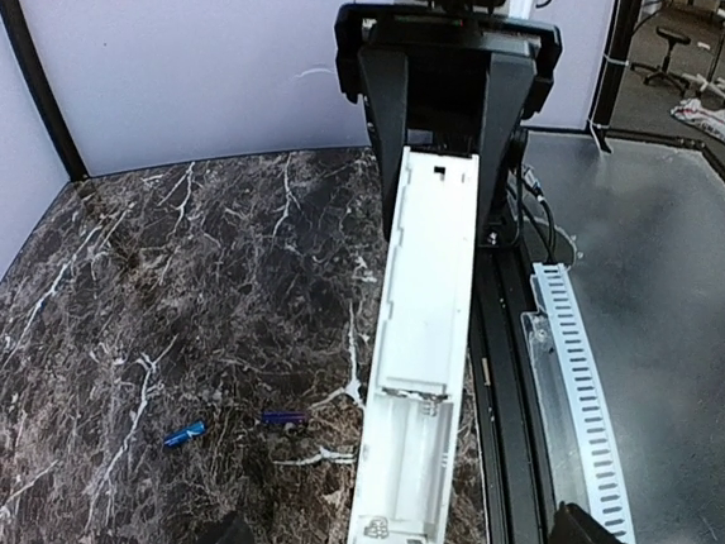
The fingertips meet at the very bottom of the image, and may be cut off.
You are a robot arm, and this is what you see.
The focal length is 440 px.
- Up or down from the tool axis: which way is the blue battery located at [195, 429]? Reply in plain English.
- It's down in the gripper's frame.
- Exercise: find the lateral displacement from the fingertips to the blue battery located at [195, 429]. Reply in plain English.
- Roughly 7 inches left.
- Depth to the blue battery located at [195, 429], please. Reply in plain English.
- It's about 14 inches away.
